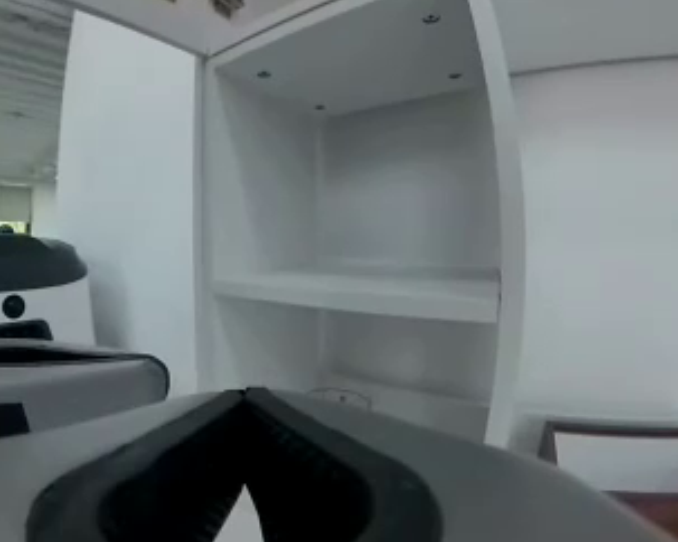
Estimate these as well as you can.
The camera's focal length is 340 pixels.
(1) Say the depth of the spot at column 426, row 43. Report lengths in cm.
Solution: It's roughly 29.2cm from the lens.
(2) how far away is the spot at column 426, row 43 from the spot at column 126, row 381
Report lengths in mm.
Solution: Roughly 362mm.
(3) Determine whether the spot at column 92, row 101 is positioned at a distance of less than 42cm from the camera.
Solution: no
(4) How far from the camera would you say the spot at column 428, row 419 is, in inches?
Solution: I'd say 19.3in.
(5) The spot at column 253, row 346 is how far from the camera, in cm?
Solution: 38.8cm.
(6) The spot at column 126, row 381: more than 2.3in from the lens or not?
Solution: yes
